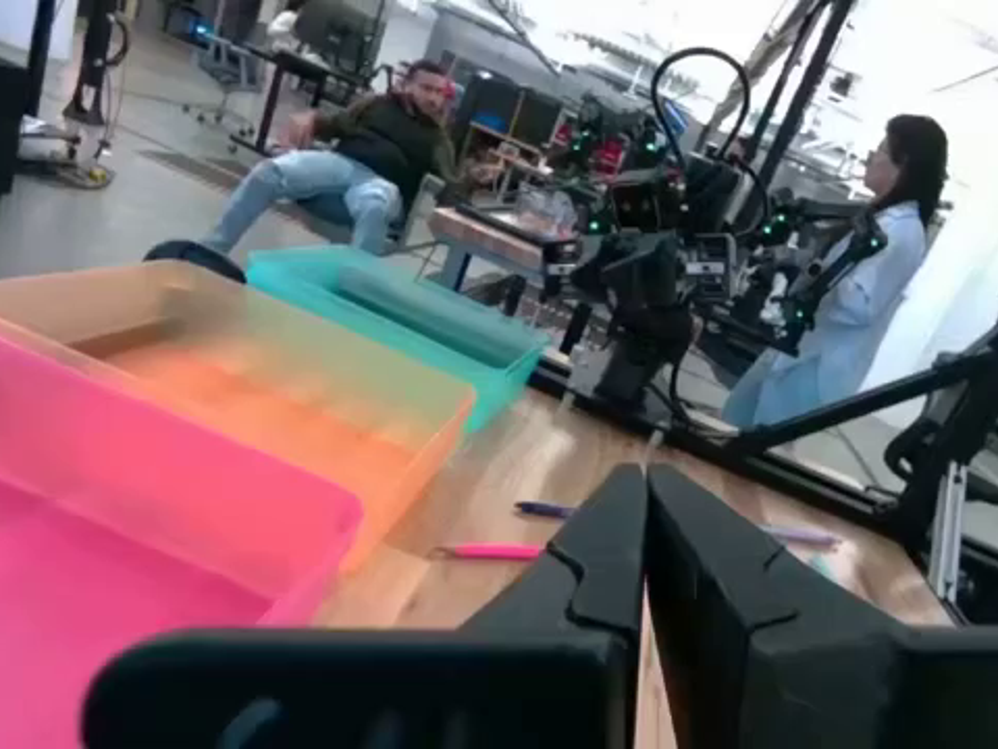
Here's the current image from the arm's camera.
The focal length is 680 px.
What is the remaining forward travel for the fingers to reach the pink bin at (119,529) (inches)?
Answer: 7.4 inches
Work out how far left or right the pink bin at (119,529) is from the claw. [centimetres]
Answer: Left 24.5 centimetres
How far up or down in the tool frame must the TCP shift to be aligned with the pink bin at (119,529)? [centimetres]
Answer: Down 12.6 centimetres
